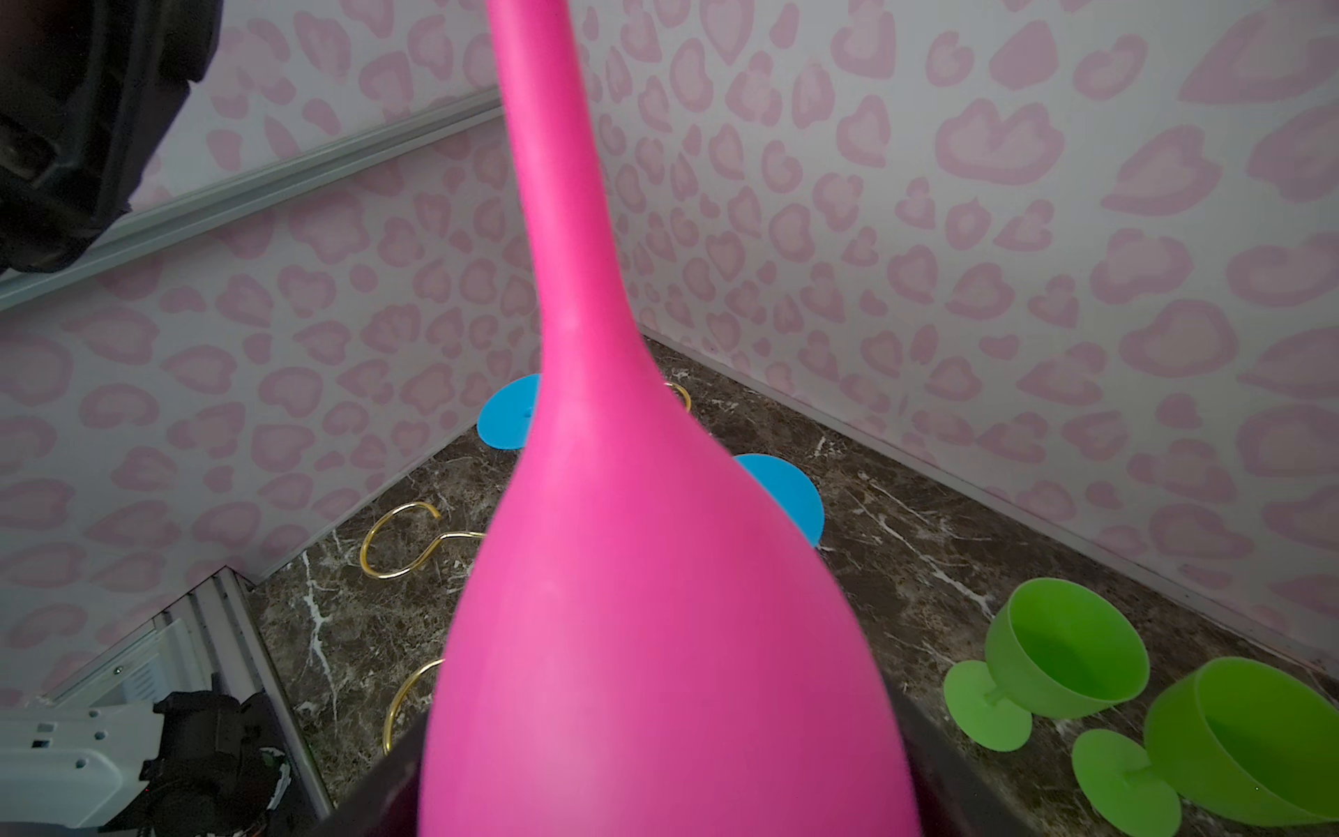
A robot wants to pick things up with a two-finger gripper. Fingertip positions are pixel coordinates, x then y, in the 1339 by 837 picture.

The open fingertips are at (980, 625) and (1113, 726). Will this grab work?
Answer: Yes

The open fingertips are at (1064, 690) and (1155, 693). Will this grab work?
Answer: No

